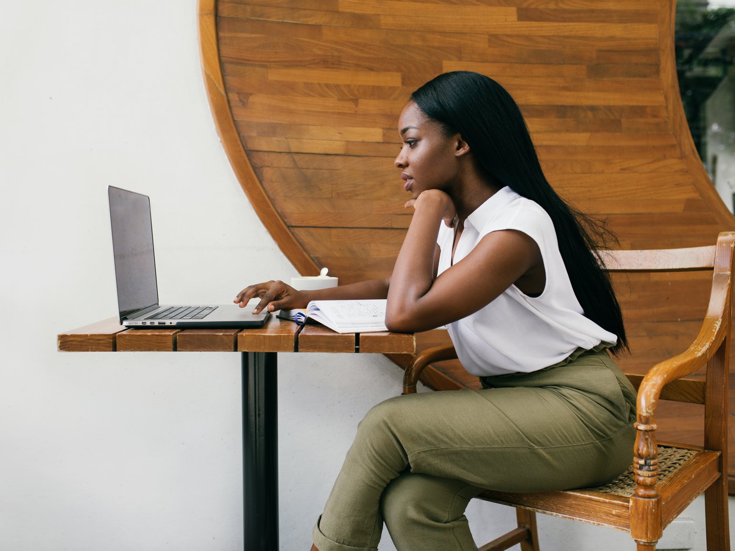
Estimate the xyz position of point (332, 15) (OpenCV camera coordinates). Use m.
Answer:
(-0.10, -0.78, 1.83)

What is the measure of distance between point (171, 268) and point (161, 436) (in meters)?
0.50

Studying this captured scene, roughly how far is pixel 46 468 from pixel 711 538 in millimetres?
1740

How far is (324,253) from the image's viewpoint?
1823 mm

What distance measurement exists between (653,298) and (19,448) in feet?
6.43

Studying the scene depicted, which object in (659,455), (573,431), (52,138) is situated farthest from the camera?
(52,138)

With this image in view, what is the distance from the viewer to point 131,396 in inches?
71.2

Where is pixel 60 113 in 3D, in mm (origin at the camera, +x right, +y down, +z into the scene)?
(-882, -466, 1761)

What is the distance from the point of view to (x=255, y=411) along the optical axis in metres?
1.29

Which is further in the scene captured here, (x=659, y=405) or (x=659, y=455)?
(x=659, y=405)

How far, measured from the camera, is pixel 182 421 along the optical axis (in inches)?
71.8

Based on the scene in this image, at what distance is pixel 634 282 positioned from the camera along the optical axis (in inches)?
74.9

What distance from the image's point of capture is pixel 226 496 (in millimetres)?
1835

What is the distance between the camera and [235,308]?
4.60 feet

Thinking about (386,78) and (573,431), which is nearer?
(573,431)

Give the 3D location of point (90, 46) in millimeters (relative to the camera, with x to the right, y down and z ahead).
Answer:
(-796, -660, 1762)

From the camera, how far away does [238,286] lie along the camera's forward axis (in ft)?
5.98

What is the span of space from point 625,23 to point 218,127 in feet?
4.33

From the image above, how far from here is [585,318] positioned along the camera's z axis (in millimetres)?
1181

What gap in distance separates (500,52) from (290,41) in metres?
0.65

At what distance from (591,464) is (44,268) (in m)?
1.54

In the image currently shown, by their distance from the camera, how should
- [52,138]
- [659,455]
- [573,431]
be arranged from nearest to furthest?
[573,431], [659,455], [52,138]

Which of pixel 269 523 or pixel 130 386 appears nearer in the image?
pixel 269 523
